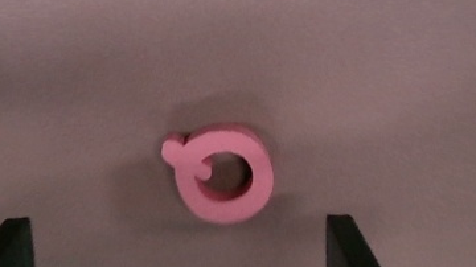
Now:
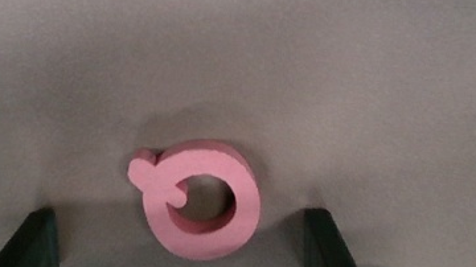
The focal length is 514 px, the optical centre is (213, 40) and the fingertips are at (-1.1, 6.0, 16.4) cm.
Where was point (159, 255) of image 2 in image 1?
[189, 220]
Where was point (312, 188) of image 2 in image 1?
[318, 161]
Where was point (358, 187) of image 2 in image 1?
[358, 159]
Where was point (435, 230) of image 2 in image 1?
[426, 194]
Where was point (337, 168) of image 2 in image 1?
[339, 144]
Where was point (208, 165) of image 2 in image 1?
[228, 144]
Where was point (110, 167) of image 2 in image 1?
[146, 148]
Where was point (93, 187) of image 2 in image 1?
[133, 164]
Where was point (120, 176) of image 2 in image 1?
[155, 155]
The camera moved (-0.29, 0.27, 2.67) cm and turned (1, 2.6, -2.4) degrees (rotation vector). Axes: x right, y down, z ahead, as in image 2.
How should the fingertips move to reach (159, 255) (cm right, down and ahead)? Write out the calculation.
In image 1: (189, 220)
Lens distortion: small
With the camera's turn undone = (189, 220) rotated by (-1, -2.6, 2.4) degrees = (158, 229)
Disparity in y = 229 − 255 = -26 px
Pixels from centre = 229 − 40 = 189 px
Depth = (focal length × move down − pixels from centre × move ahead) / disparity = (514 × 0.27 − 189 × 2.67) / (-26) = (138.78 − 504.63) / (-26) = -365.85 / (-26) = 14.1 cm
Right of the camera = (x − centre x) × depth / focal length = (159 − 213) × 14.1 / 514 = -1.5 cm
Down from the camera = (y − centre y) × depth / focal length = (255 − 40) × 14.1 / 514 = 5.9 cm
Offset = (right, down, depth) − fingertips = (-1.5, 5.9, 14.1) − (-1.1, 6.0, 16.4) = (-0.4, -0.1, -2.3) cm
Between the fingers? yes
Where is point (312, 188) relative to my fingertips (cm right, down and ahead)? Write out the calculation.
In image 1: (318, 161)
Lens distortion: small
With the camera's turn undone = (318, 161) rotated by (-1, -2.6, 2.4) degrees = (289, 173)
Disparity in x = 289 − 312 = -23 px
Pixels from centre = 289 − 213 = 76 px
Depth = (focal length × move right − pixels from centre × move ahead) / disparity = (514 × (-0.29) − 76 × 2.67) / (-23) = (-149.06 − 202.92) / (-23) = -351.98 / (-23) = 15.3 cm
Right of the camera = (x − centre x) × depth / focal length = (312 − 213) × 15.3 / 514 = 2.9 cm
Down from the camera = (y − centre y) × depth / focal length = (188 − 40) × 15.3 / 514 = 4.4 cm
Offset = (right, down, depth) − fingertips = (2.9, 4.4, 15.3) − (-1.1, 6.0, 16.4) = (4.0, -1.6, -1.1) cm
Between the fingers? maybe
